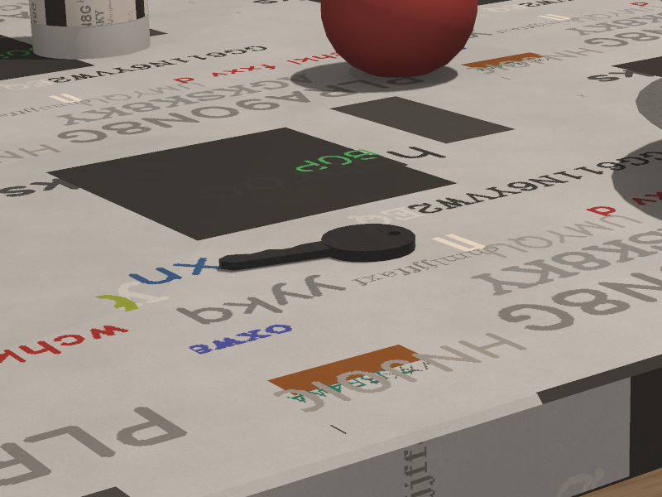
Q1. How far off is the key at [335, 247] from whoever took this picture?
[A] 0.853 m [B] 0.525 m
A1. B

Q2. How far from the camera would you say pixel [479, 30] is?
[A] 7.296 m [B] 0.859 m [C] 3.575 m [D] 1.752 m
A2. B

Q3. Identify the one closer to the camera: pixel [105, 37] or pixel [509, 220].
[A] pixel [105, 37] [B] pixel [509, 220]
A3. B

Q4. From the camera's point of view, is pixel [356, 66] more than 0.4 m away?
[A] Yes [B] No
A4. A

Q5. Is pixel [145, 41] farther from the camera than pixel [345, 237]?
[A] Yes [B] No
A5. A

